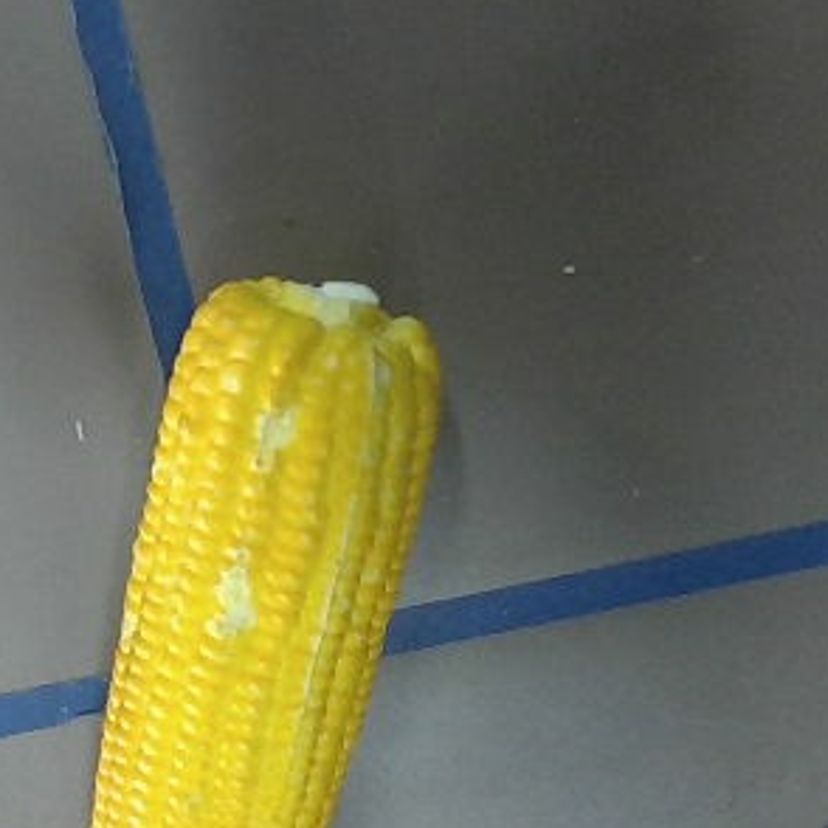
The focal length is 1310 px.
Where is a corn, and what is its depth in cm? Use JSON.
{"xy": [299, 415], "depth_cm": 22.6}
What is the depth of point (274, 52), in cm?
25.9
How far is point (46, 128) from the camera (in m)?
0.26
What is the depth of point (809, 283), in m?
0.27
